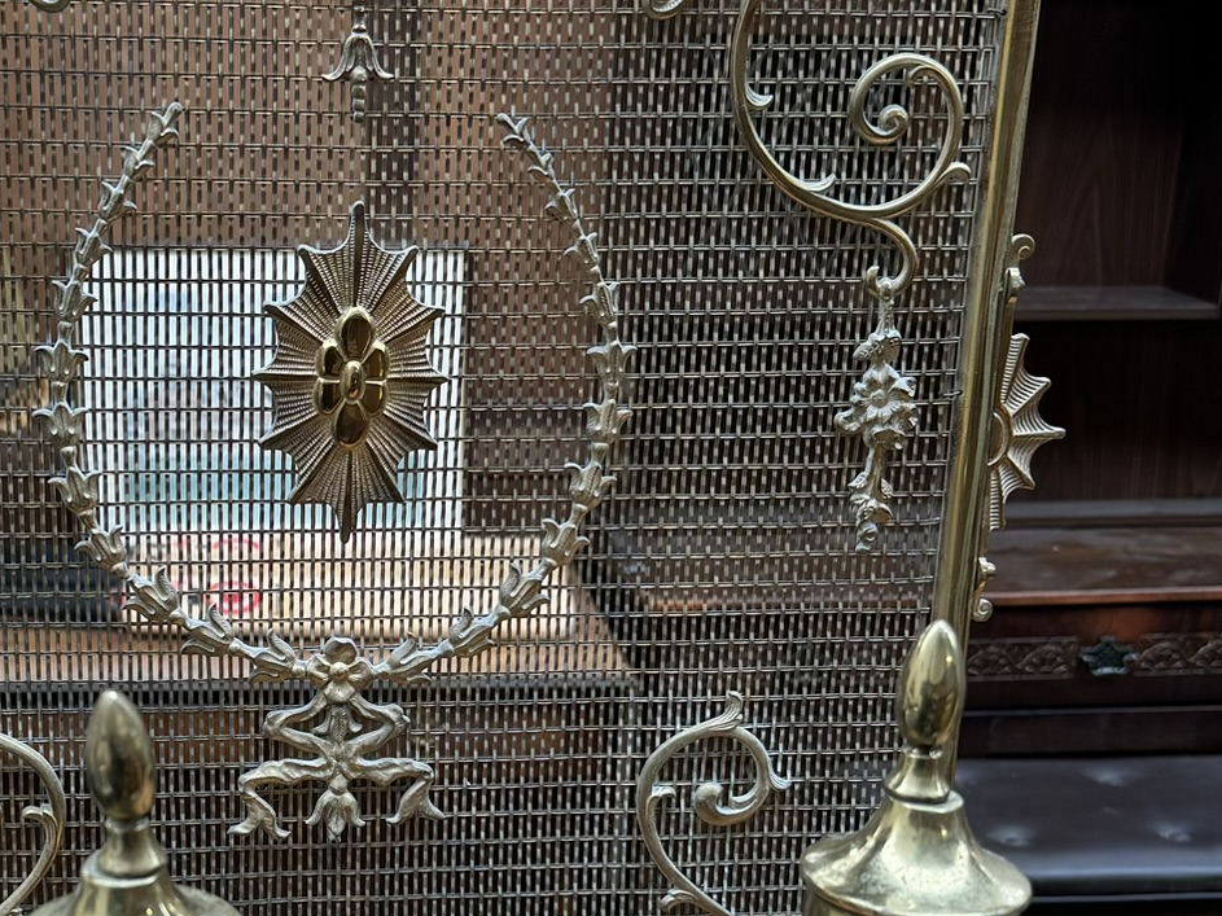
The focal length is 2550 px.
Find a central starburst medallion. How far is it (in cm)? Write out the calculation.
Pixel: (353, 373)
Edges: (344, 539), (358, 204)
Apparent span = sqrt((358 - 344)^2 + (539 - 204)^2) = 335 px
Physical span ≈ 11.5 cm
Distance = focal length * physical span / apparent span = 2550 * 11.5 / 335 = 87.5 cm
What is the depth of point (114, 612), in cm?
89.4
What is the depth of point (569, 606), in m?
0.916
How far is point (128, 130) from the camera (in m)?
0.849
